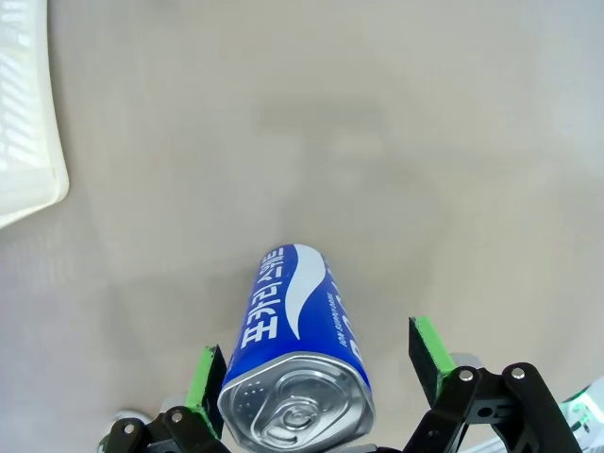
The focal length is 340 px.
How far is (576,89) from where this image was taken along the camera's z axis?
0.21 metres

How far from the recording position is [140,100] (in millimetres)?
180

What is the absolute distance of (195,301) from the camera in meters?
0.21

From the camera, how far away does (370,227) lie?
0.21m

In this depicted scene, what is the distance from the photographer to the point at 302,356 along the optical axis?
8.8 centimetres

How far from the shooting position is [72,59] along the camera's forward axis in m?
0.17

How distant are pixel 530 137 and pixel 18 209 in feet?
1.22

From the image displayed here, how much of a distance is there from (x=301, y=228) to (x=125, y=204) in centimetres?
11.1

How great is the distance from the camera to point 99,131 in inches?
7.12

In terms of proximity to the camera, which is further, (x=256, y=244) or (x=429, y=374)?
(x=256, y=244)

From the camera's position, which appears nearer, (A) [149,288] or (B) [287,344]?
(B) [287,344]

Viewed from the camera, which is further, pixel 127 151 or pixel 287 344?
pixel 127 151

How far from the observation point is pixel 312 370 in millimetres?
88

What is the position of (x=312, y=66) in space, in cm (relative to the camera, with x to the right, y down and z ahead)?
(1.0, -10.0, 18.8)

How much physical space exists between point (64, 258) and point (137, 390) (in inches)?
4.37

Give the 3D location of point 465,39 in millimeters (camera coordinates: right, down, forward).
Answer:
(119, -136, 192)

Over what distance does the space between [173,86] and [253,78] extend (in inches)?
1.89

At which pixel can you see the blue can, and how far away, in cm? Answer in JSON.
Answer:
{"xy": [297, 312], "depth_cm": 11.3}
